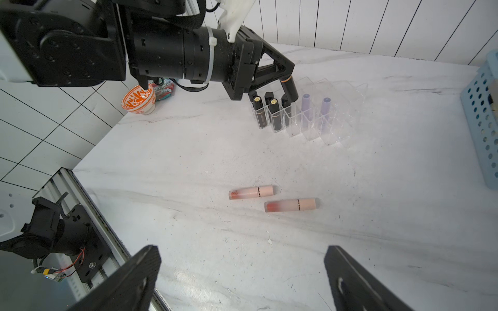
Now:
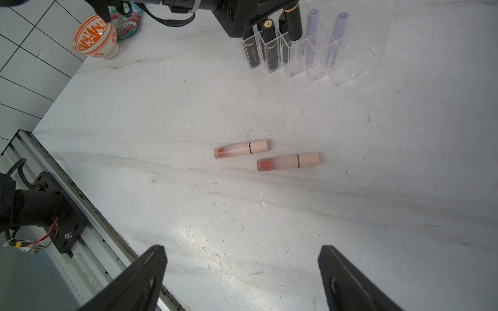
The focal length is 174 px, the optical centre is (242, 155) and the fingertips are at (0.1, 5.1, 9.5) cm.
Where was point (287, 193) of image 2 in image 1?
[290, 233]
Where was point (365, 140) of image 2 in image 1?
[353, 189]
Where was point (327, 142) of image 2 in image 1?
[323, 190]
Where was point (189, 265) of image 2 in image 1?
[202, 298]
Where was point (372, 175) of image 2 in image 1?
[360, 219]
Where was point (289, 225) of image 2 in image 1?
[293, 262]
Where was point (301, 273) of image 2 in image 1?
[304, 309]
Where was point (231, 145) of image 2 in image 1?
[243, 189]
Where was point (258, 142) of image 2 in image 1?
[265, 188]
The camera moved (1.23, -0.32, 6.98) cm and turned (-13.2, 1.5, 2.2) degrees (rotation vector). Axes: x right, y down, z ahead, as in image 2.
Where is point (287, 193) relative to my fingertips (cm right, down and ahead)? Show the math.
Same point in image 1: (290, 233)
Lens distortion: small
With the camera's turn undone = (290, 233) rotated by (13.2, -1.5, -2.2) degrees = (284, 187)
Parallax in y = 187 - 193 = -6 px, too small to triangulate
Depth by eye ≈ 26.9 cm
Right of the camera ≈ 6.9 cm
Down from the camera ≈ 5.5 cm
Offset = (right, down, depth) - fingertips = (6.9, 5.5, 26.9) - (0.1, 5.1, 9.5) = (6.8, 0.4, 17.4) cm
If I closed now, would that point be between the fingertips? no
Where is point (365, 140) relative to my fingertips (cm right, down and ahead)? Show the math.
Same point in image 1: (353, 189)
Lens distortion: small
With the camera's turn undone = (353, 189) rotated by (13.2, -1.5, -2.2) degrees = (346, 144)
Parallax in x = 346 - 365 = -19 px
Pixels from centre = 346 - 242 = 104 px
Depth = (focal length × move right - pixels from centre × move ahead) / parallax = (174 × 1.23 - 104 × 6.98) / (-19) = (214.02 - 725.92) / (-19) = -511.9 / (-19) = 26.9 cm
Right of the camera = (x - centre x) × depth / focal length = (365 - 242) × 26.9 / 174 = 19.0 cm
Down from the camera = (y - centre y) × depth / focal length = (140 - 155) × 26.9 / 174 = -2.3 cm
Offset = (right, down, depth) - fingertips = (19.0, -2.3, 26.9) - (0.1, 5.1, 9.5) = (18.9, -7.4, 17.4) cm
If I closed now, would that point be between the fingertips? no
